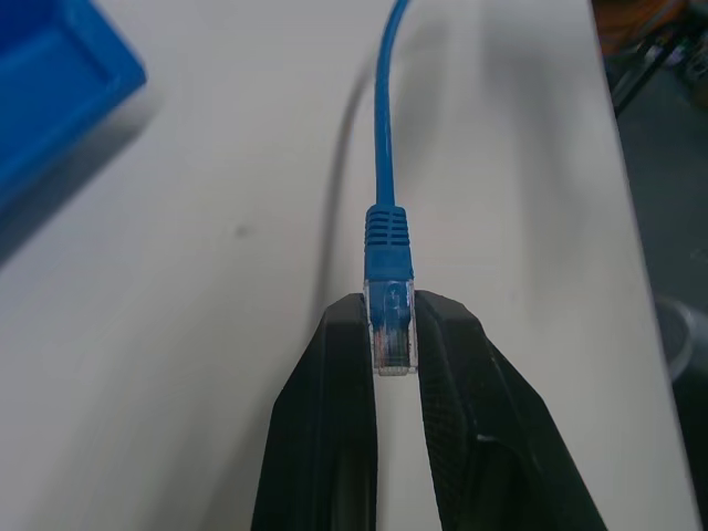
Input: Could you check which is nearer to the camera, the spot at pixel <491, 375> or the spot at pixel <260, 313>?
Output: The spot at pixel <491, 375>, it seems.
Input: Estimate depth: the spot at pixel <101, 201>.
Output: Somewhere near 153 mm.
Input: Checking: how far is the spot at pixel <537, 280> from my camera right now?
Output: Roughly 171 mm from the viewpoint.
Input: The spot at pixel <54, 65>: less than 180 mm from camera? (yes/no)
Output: yes
